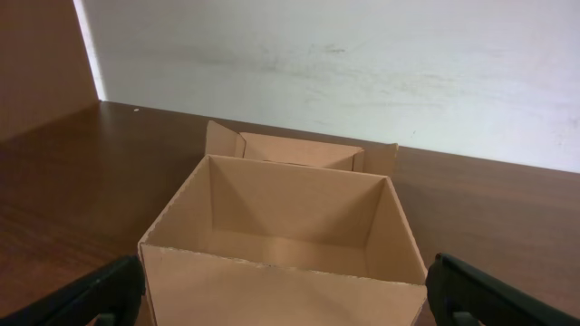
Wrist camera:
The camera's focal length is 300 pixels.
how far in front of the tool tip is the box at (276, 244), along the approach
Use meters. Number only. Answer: 0.195
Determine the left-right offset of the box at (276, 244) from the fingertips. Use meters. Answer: 0.017 to the left
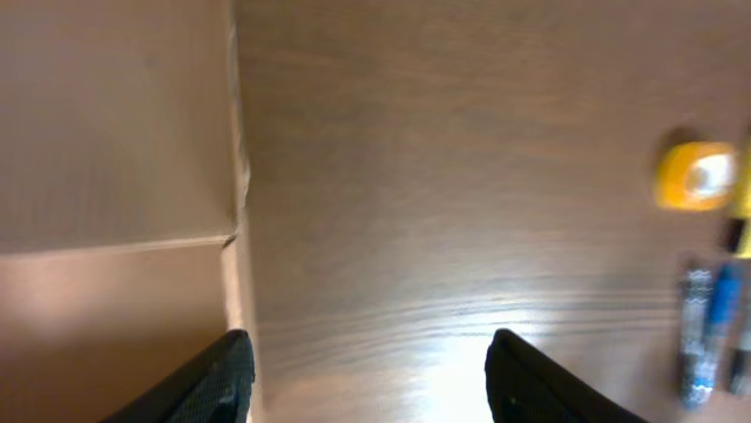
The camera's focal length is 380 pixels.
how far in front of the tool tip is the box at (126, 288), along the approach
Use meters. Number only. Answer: 0.098
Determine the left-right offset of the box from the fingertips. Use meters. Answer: 0.138 to the left
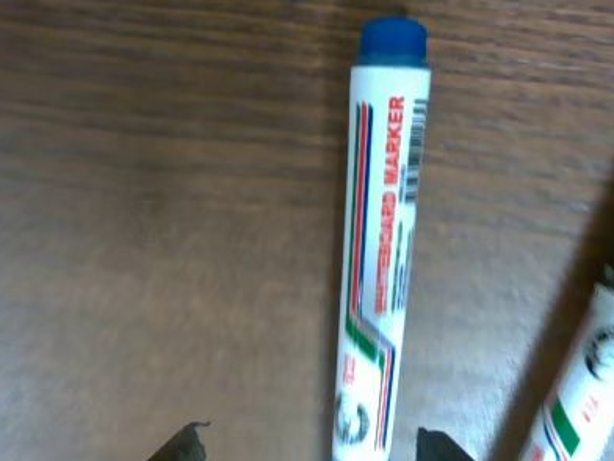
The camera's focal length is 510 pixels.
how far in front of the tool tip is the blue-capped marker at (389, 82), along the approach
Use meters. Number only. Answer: 0.032
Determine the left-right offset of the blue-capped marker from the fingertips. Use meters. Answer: 0.014 to the right
